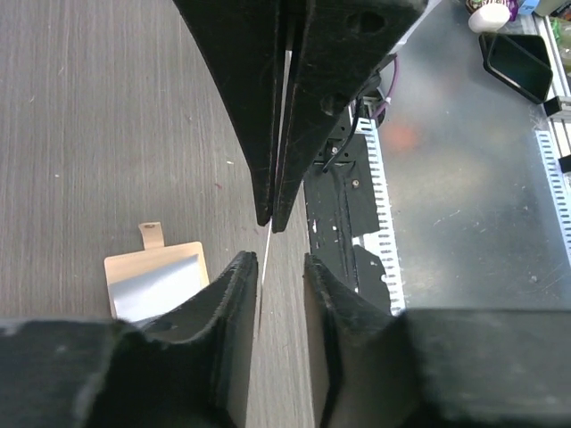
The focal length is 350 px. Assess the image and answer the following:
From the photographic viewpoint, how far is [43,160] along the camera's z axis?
381 millimetres

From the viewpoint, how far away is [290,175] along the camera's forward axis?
0.131 meters

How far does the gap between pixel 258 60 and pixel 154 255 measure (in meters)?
0.341

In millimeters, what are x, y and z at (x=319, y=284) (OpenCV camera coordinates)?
(10, 20, 103)

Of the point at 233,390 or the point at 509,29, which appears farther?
the point at 509,29

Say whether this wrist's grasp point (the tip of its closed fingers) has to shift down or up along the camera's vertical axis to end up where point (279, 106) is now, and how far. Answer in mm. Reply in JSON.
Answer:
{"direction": "up", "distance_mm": 52}

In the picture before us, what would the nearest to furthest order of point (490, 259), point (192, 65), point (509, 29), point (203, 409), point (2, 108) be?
point (203, 409) → point (2, 108) → point (192, 65) → point (490, 259) → point (509, 29)

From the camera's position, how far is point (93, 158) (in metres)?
0.397

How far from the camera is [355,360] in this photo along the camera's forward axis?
4.7 centimetres

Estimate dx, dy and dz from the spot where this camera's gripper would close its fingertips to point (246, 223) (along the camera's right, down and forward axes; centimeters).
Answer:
(-4.6, -0.9, 28.5)

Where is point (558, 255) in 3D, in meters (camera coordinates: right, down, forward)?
(0.458, 0.066, 0.582)

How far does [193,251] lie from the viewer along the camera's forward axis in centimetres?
40.2

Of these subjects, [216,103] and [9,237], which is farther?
[216,103]

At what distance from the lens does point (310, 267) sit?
0.127 meters

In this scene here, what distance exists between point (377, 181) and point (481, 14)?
15.66 inches

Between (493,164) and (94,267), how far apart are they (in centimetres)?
61.2

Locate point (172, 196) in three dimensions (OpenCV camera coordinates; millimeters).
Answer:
(-135, -23, 414)

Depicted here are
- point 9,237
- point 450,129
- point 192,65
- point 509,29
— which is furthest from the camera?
point 509,29

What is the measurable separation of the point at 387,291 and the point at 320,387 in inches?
16.35

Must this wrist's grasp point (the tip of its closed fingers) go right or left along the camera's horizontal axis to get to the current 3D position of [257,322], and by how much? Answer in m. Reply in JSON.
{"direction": "left", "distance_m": 0.031}

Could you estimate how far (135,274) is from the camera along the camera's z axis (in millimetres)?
374

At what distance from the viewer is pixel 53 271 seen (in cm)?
36.0

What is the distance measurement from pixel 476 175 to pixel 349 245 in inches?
10.60

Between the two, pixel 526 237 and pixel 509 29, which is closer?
pixel 526 237

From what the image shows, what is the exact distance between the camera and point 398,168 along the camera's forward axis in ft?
1.720

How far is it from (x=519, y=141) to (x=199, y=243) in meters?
0.583

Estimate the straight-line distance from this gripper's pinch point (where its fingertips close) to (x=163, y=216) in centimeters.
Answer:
29.3
